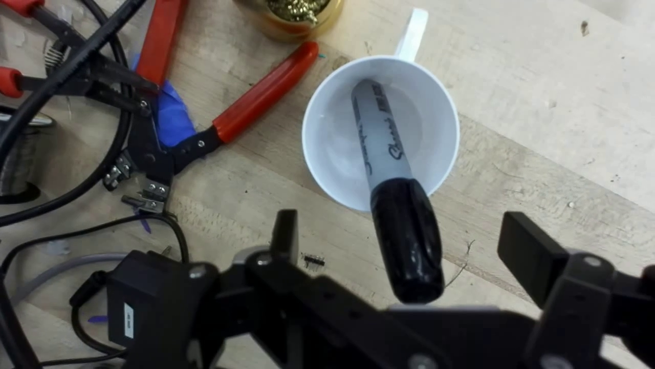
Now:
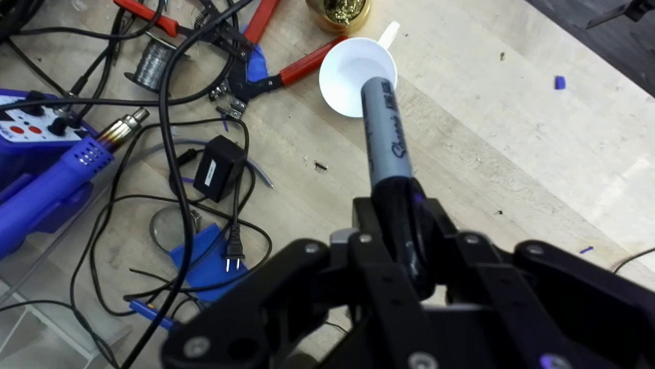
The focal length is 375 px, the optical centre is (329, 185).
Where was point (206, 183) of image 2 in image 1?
[128, 335]
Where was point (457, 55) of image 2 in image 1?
[507, 39]
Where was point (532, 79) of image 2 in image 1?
[641, 57]
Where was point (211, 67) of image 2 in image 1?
[99, 134]
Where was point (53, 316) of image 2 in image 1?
out of view
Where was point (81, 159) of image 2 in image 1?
out of view
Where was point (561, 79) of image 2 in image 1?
out of view
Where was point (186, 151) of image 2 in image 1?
[88, 278]
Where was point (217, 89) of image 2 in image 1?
[114, 170]
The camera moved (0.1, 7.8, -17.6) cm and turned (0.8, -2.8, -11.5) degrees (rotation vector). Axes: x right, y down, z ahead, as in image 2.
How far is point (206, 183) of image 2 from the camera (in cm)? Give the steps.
Same point in image 1: (128, 335)
Lens distortion: small
Corrected for the turn = (128, 335) rotated by (-0.8, 2.8, 11.5) degrees = (124, 297)
Shift in y = 297 - 183 = 114 px
Pixels from centre = 297 - 185 = 112 px
Depth = (focal length * move down - pixels from centre * move ahead) / shift = (375 * 7.8 - 112 * (-17.6)) / 114 = (2925 - (-1971.2)) / 114 = 4896.2 / 114 = 42.9 cm
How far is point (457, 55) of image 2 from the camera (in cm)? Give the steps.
Same point in image 1: (507, 39)
Lens distortion: small
Corrected for the turn = (507, 39) rotated by (-0.8, 2.8, 11.5) degrees = (555, 82)
Shift in x = 555 - 457 = 98 px
Pixels from centre = 555 - 329 = 226 px
Depth = (focal length * move right - pixels from centre * move ahead) / shift = (375 * 0.1 - 226 * (-17.6)) / 98 = (37.5 - (-3977.6)) / 98 = 4015.1 / 98 = 41.0 cm
